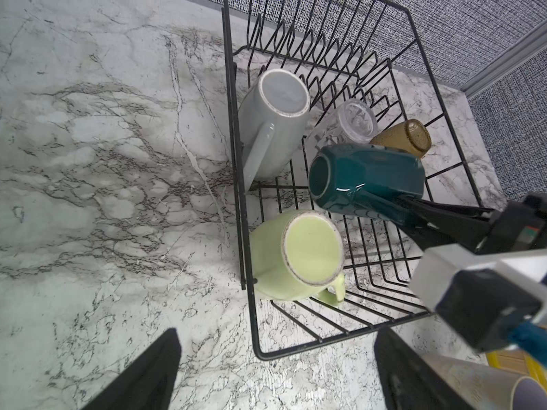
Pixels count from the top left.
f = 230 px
If you covered the half of the photo that doesn't show the dark teal mug at (360, 177), which half would stay visible, right or left?
right
The dark teal mug at (360, 177) lands on which side, right or left, if the image is flipped top-to-bottom?
right
If the photo were a map with north at the top, would the dark teal mug at (360, 177) be south of the pale yellow-green mug at (296, 244)?
no
